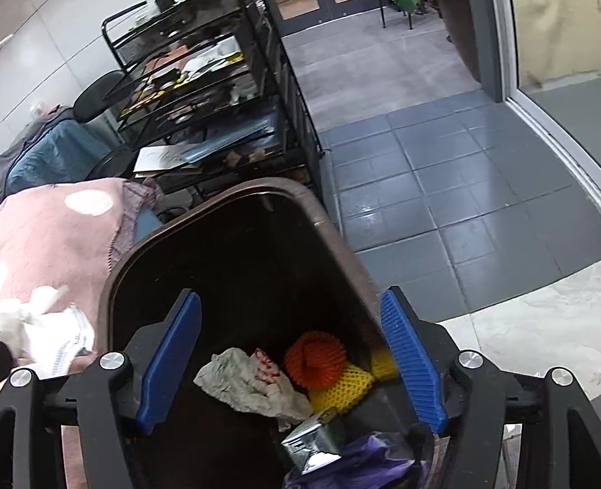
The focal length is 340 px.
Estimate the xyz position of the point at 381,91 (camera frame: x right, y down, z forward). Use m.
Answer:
(0.495, -0.900, 1.830)

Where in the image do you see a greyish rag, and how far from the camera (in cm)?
(251, 384), 39.4 cm

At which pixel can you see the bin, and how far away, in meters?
[230,206], 0.303 meters

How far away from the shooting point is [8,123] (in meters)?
1.167

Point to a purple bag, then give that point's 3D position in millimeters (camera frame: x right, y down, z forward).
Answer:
[345, 472], at (54, 271, 330)

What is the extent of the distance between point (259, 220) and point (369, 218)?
83.4 cm

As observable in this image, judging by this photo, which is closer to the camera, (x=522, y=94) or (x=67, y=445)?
(x=67, y=445)

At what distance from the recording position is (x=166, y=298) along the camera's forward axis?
319 mm

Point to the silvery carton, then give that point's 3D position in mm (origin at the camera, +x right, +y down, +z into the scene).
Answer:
[311, 440], at (12, 195, 294)

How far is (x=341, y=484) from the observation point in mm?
325

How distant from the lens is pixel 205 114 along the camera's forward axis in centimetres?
61.0

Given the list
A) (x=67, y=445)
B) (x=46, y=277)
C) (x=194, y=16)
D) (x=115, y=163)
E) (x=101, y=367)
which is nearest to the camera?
(x=101, y=367)

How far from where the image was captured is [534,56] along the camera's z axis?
987mm

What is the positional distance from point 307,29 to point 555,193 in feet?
12.067

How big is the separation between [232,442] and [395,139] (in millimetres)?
1293

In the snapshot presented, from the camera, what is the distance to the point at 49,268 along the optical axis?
0.845 feet

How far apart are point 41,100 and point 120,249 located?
1.413m

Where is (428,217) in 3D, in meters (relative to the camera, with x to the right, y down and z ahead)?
(0.405, -0.079, 1.014)

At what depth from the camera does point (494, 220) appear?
35.68 inches

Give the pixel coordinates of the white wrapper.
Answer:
(32, 335)

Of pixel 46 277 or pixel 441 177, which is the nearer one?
pixel 46 277

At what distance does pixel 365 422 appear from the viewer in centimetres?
40.3
